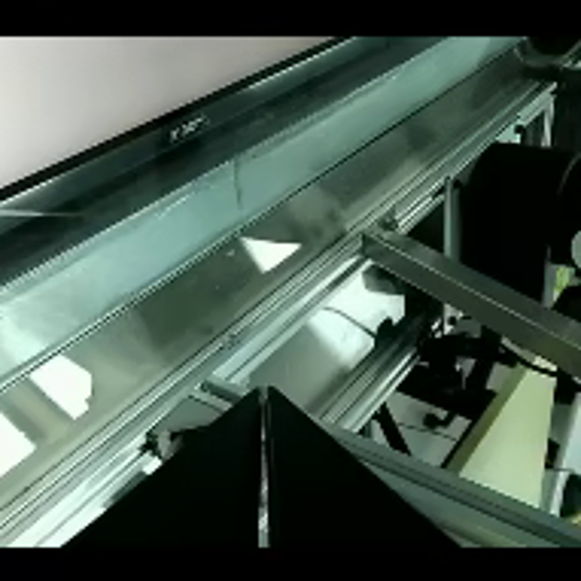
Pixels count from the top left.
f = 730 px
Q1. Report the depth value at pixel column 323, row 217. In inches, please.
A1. 18.6in

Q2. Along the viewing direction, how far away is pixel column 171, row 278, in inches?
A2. 14.4in

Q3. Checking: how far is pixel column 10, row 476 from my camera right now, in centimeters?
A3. 31.3cm

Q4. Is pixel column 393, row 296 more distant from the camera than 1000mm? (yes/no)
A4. no

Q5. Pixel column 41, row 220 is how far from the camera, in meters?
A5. 0.301m

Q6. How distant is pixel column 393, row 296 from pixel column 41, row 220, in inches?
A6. 13.0in

